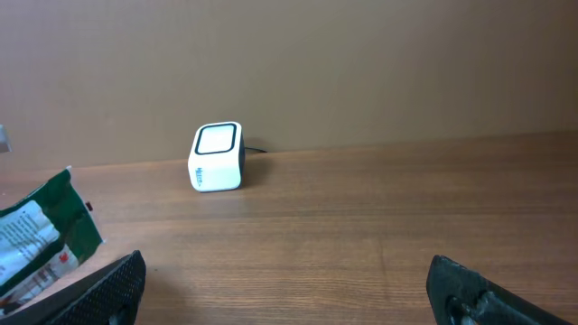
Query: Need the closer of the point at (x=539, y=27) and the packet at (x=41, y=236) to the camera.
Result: the packet at (x=41, y=236)
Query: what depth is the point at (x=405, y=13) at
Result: 504 mm
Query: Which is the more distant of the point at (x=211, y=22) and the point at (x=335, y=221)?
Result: the point at (x=211, y=22)
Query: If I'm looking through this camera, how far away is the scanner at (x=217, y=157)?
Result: 503 mm
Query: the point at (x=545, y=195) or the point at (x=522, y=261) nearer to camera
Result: the point at (x=522, y=261)
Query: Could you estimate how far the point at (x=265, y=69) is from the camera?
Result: 568 mm
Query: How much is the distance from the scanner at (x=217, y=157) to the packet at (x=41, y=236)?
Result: 311 mm
